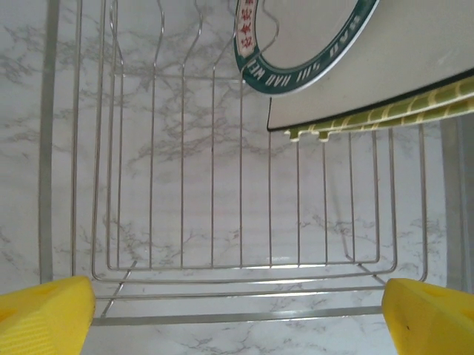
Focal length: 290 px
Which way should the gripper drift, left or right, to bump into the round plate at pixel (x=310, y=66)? right
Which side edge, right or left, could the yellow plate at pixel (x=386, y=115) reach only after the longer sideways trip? left
